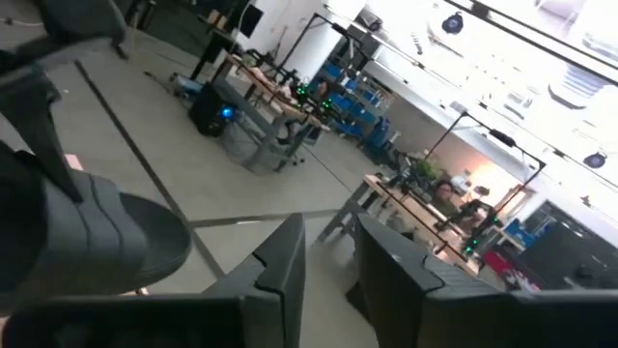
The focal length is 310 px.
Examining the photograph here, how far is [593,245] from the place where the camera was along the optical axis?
2394 mm

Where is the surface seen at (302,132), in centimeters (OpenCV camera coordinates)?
(-5.2, -48.4, 387.2)

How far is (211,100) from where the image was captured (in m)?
3.642

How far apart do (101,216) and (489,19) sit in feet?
9.416

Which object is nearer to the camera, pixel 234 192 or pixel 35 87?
pixel 35 87

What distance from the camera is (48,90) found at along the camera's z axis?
0.190 m

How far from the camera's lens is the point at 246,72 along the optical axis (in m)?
3.735

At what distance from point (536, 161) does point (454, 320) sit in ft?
12.355

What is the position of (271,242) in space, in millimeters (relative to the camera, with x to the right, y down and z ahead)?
(-9, 18, 83)

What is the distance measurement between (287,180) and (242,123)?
901mm

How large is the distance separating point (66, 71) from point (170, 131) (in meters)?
1.110

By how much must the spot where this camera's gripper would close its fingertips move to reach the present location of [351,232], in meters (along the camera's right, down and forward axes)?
(0.452, 0.610, 3.201)

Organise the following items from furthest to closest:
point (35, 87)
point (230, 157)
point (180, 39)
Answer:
point (180, 39) → point (230, 157) → point (35, 87)

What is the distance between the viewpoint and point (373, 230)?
0.091 m

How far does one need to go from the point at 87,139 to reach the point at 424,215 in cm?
286.4

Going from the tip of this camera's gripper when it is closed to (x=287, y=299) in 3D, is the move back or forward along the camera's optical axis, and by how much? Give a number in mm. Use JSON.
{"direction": "back", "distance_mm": 43}

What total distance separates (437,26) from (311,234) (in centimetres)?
348.3

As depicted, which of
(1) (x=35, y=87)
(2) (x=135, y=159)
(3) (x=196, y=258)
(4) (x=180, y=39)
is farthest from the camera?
(4) (x=180, y=39)

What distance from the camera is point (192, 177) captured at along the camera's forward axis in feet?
9.143

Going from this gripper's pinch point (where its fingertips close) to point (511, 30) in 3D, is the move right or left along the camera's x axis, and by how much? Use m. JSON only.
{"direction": "right", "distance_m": 1.474}

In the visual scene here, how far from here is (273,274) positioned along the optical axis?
6.6 cm

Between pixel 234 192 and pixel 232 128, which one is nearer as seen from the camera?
pixel 234 192

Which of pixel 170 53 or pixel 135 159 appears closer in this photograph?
pixel 135 159

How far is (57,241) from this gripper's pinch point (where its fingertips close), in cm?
17.4

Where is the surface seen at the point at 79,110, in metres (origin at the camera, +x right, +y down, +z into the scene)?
(-1.897, -0.515, 2.605)

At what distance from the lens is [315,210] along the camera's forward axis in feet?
12.377

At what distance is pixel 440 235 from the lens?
269.4 cm
